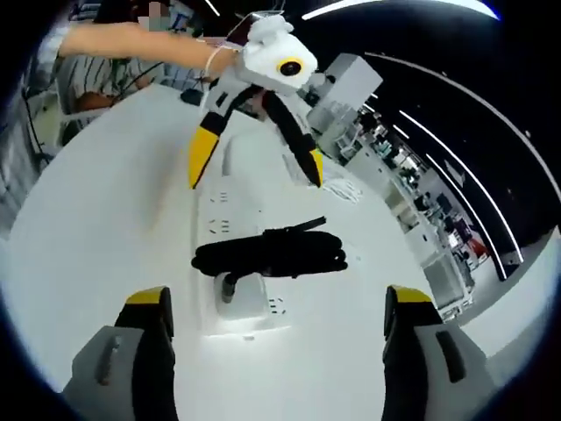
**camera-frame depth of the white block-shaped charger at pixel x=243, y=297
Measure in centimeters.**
Roughly 16 centimeters.

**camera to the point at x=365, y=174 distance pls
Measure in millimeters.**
Its depth is about 2437 millimeters.

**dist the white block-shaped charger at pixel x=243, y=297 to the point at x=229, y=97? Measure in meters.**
Around 0.20 meters.

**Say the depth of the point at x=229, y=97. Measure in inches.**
That's 6 inches.

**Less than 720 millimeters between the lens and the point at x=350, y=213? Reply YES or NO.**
YES

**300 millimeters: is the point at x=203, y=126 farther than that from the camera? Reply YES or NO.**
NO

